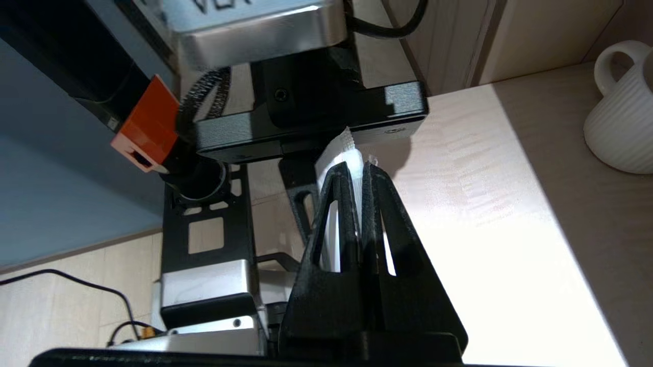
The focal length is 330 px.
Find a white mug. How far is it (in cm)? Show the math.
Pixel: (618, 129)
Opposite edges: (618, 43), (618, 168)
Size in the image = 168 - 43 = 125 px
True size ≈ 12.0 cm
Depth = focal length · true size / size in the image = 330 · 12.0 / 125 = 31.7 cm
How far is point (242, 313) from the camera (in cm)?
48.6
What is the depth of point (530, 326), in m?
0.289
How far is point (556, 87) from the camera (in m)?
0.380
